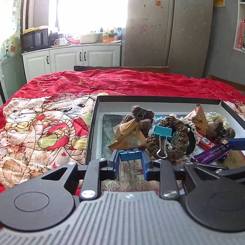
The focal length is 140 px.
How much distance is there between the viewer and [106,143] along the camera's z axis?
0.218 meters

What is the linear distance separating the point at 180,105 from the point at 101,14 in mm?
2003

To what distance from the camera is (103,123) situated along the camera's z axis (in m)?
0.255

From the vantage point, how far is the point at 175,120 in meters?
0.203

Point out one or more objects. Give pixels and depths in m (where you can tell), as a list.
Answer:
- blue binder clip [130,155]: 0.134 m
- lighter [211,151]: 0.162 m
- black-rimmed box [94,120]
- red bear-print quilt [37,128]: 0.247 m
- teal binder clip [163,132]: 0.195 m

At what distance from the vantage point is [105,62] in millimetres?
1567

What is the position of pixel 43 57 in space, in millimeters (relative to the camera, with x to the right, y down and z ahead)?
(-1014, -821, 1446)

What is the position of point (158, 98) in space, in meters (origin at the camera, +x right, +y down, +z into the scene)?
(0.076, -0.051, 0.290)

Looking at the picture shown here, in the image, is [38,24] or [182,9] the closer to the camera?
[182,9]

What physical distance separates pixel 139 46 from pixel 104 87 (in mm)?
994

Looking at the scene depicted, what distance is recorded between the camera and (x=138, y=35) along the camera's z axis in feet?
3.619

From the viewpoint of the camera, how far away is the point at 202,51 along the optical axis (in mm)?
1189

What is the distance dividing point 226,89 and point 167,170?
614 millimetres

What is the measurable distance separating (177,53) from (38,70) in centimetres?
170.0

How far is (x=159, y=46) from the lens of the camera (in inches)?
46.16

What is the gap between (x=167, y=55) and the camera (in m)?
1.222

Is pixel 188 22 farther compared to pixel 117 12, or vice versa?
pixel 117 12

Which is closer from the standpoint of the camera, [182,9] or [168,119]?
[168,119]
